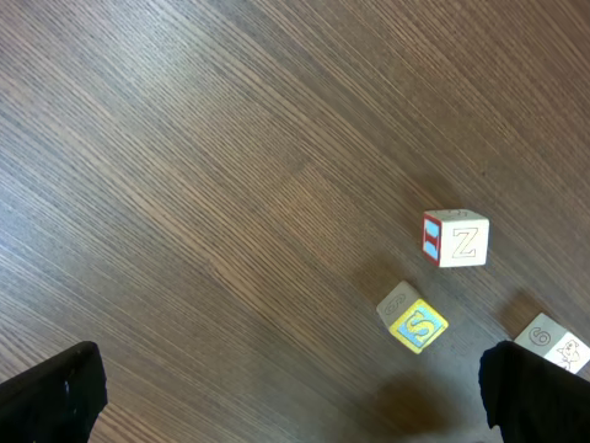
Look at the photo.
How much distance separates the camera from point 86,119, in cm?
It's roughly 23.9 centimeters from the lens.
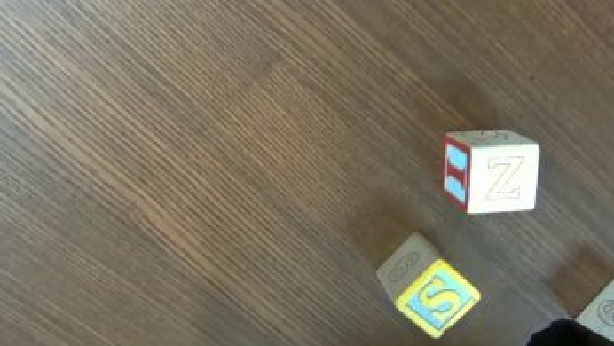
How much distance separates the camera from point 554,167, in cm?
It's roughly 28.7 centimeters from the lens.
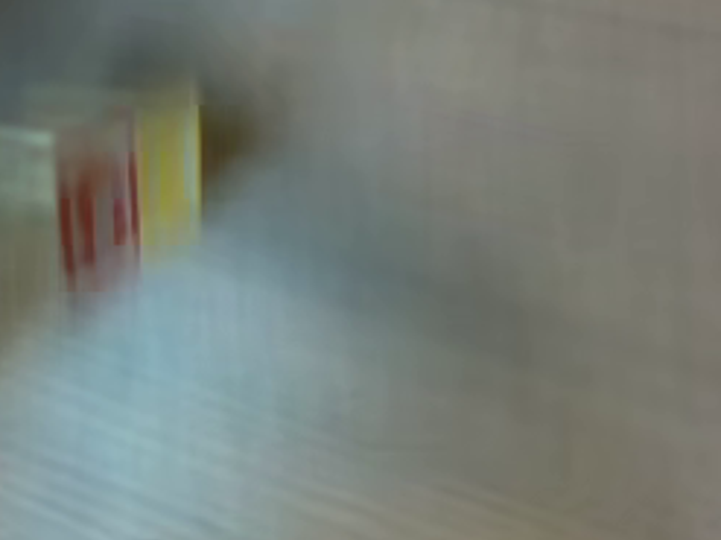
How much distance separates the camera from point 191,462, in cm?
It's roughly 26.1 centimeters from the lens.
